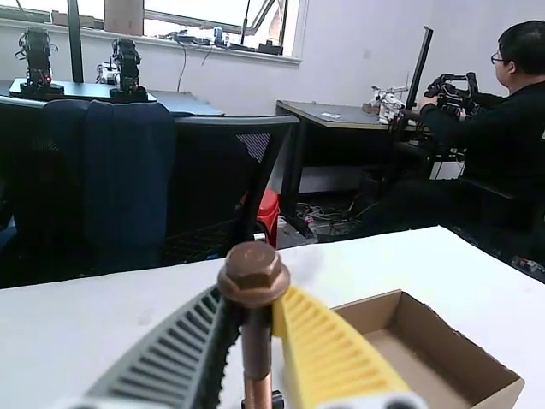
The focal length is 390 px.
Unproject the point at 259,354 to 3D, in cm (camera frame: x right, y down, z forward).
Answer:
(-0.4, 5.1, 13.2)

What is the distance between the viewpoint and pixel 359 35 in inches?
96.64

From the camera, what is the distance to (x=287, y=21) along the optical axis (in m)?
2.275

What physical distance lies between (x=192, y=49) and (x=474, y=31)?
178.6 cm

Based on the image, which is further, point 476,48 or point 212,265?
point 476,48

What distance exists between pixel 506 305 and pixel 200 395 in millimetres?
675

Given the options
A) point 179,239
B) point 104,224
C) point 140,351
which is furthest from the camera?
point 179,239

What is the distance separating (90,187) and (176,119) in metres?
0.169

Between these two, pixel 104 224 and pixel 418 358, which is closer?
pixel 418 358

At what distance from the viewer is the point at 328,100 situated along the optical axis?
256.4 centimetres

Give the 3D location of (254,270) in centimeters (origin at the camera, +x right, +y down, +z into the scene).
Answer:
(-0.5, 1.9, 11.3)

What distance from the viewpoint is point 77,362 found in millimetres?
394

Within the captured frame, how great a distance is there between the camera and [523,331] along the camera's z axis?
56.3cm

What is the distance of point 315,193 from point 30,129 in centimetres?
223.0

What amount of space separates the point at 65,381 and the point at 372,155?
2.487 meters

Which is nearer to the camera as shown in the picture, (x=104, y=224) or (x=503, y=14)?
(x=104, y=224)

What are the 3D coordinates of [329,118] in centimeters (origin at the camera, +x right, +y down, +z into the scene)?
(32.1, -48.2, 216.2)

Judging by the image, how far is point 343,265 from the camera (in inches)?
25.63

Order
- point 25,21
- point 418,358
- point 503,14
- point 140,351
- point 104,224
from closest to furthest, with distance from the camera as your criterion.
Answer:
point 140,351
point 418,358
point 104,224
point 25,21
point 503,14

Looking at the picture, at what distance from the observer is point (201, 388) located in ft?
0.274

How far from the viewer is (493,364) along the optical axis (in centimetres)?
40.8

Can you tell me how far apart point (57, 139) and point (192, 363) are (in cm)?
61.3

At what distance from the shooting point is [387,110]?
7.843 ft
